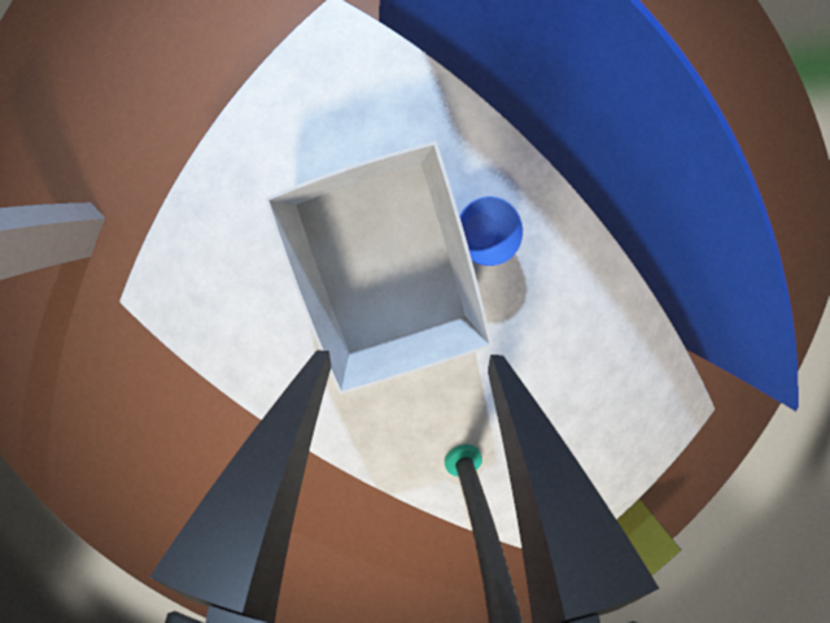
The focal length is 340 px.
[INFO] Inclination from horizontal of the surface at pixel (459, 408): 0 deg
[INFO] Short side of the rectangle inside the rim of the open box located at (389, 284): 0.233 m
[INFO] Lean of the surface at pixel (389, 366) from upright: 0 deg
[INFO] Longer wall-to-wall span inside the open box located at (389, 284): 0.294 m
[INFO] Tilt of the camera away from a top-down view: 16 deg
